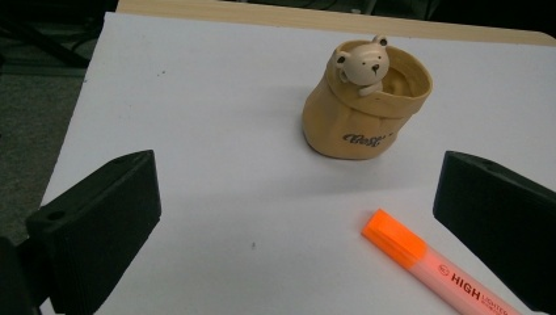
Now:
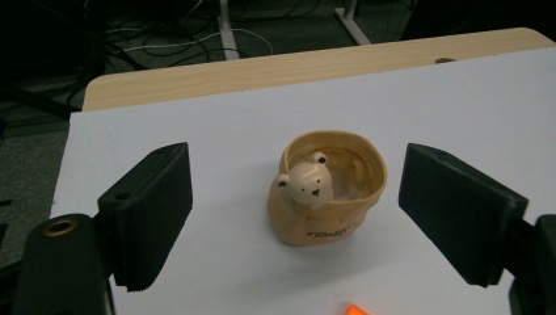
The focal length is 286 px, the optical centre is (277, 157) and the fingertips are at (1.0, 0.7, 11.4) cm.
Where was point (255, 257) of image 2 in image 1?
[284, 160]
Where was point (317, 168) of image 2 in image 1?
[378, 48]
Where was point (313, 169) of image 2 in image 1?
[373, 49]
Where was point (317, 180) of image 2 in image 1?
[379, 57]
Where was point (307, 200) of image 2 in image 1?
[363, 76]
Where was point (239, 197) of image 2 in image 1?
[270, 109]
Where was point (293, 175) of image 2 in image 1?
[353, 52]
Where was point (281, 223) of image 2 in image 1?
[317, 126]
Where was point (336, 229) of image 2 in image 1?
[373, 134]
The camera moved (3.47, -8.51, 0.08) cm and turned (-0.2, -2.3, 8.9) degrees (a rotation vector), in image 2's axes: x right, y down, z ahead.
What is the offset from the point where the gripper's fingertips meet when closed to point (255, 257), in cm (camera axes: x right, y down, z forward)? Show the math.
Same point in image 1: (284, 160)
Lens distortion: small
Without the rotation = (284, 160) rotated by (0.2, 2.3, -8.9) degrees = (296, 157)
Shift in y = 157 - 257 = -100 px
Pixels from centre = 157 - 157 = 0 px
Depth = (focal length × move down - pixels from centre × move ahead) / shift = (286 × (-8.51) - 0 × 0.08) / (-100) = (-2433.86 - 0) / (-100) = -2433.86 / (-100) = 24.3 cm
Right of the camera ≈ -2.0 cm
Down from the camera ≈ 8.6 cm
Offset = (right, down, depth) - fingertips = (-2.0, 8.6, 24.3) - (1.0, 0.7, 11.4) = (-3.0, 7.9, 12.9) cm
Between the fingers? no
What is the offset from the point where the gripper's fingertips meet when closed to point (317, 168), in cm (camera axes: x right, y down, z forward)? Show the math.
Same point in image 1: (378, 48)
Lens distortion: small
Without the rotation = (378, 48) rotated by (0.2, 2.3, -8.9) degrees = (373, 30)
Shift in y = 30 - 168 = -138 px
Pixels from centre = 30 - 157 = -127 px
Depth = (focal length × move down - pixels from centre × move ahead) / shift = (286 × (-8.51) - (-127) × 0.08) / (-138) = (-2433.86 - (-10.16)) / (-138) = -2423.7 / (-138) = 17.6 cm
Right of the camera = (x - centre x) × depth / focal length = (317 - 277) × 17.6 / 286 = 2.5 cm
Down from the camera = (y - centre y) × depth / focal length = (168 - 157) × 17.6 / 286 = 0.7 cm
Offset = (right, down, depth) - fingertips = (2.5, 0.7, 17.6) - (1.0, 0.7, 11.4) = (1.5, 0.0, 6.2) cm
Between the fingers? no
